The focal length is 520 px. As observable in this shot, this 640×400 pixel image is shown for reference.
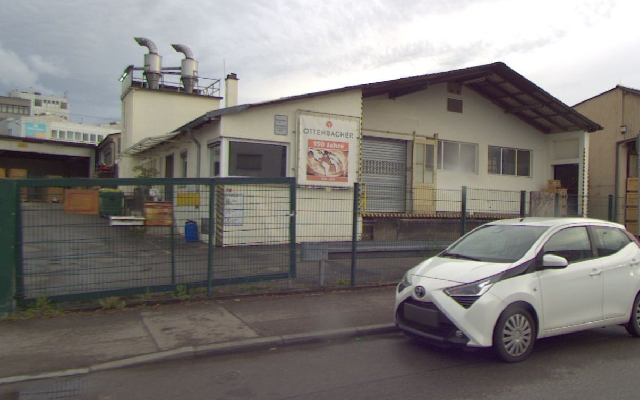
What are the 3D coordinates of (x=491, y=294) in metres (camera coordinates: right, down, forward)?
(1.76, 0.92, 5.26)

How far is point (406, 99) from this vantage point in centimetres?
2101

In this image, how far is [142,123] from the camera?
2798 centimetres

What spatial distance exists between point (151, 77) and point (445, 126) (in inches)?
666

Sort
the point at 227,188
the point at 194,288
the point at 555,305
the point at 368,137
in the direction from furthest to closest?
the point at 368,137
the point at 227,188
the point at 194,288
the point at 555,305

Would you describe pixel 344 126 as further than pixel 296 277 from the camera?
Yes

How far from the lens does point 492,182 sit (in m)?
23.3

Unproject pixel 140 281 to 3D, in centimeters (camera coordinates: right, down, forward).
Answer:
(-254, 112, 760)

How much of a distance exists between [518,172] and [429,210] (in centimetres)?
771

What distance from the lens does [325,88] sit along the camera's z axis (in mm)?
16507

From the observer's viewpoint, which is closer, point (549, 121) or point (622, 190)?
point (549, 121)

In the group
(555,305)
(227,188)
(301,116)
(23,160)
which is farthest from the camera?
(23,160)

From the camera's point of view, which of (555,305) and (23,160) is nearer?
(555,305)

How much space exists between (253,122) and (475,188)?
1142cm

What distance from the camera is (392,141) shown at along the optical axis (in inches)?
829

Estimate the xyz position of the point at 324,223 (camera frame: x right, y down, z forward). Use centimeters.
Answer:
(18, 75, 1695)

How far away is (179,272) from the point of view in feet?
25.9

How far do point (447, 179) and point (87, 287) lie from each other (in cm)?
1717

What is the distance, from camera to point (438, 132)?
21.8m

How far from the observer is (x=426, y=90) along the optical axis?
21.4 meters

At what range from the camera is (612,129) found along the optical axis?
85.6 ft

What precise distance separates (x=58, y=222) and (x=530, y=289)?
5.84 m

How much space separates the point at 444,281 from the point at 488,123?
19.2 metres
